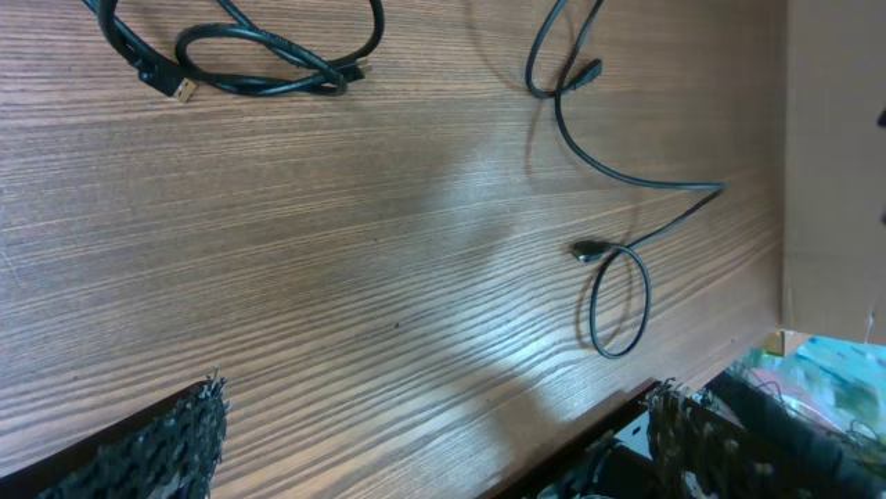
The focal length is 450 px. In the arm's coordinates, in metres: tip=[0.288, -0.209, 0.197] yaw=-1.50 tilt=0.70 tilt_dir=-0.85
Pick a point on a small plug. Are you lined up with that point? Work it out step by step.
Small plug: at (589, 250)
Spot straight below the gripper: (247, 288)
Error right in the image ≈ 0.322 m
Error up in the image ≈ 0.015 m
Image right, in the arm's axes = (cos(yaw), sin(yaw)) = (cos(-1.50), sin(-1.50)) = (0.071, -0.997)
Image up, in the arm's axes = (-sin(yaw), cos(yaw)) = (0.997, 0.071)
Move = error right · image right + error up · image up = 0.322 · (0.071, -0.997) + 0.015 · (0.997, 0.071) = (0.038, -0.320) m
Goal = tip + move = (0.288, -0.209) + (0.038, -0.320) = (0.326, -0.529) m
Distance to move = √(0.038² + (-0.320)²) = 0.322 m
Lined up (within 0.02 m)? 0.322 ≥ 0.02, so no
